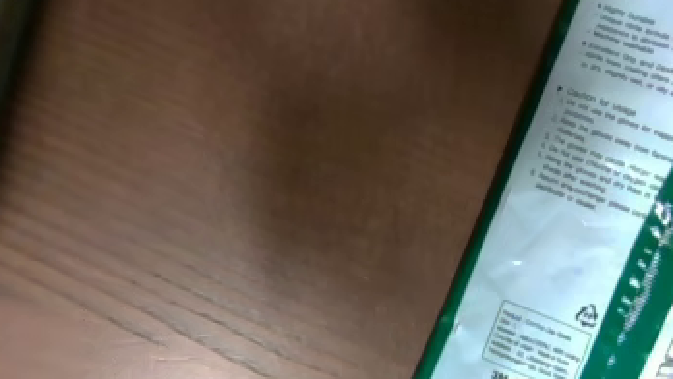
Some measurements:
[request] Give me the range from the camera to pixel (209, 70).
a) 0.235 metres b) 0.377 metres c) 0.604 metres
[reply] a
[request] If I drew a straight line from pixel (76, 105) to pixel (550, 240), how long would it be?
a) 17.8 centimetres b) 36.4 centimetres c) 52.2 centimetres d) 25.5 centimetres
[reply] a
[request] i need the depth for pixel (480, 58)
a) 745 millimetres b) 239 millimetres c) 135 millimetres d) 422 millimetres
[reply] b
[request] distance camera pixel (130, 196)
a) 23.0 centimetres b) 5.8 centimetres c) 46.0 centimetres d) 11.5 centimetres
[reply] a
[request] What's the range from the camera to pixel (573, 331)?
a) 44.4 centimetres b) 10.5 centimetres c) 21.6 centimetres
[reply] c
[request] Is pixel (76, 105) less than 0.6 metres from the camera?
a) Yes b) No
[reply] a
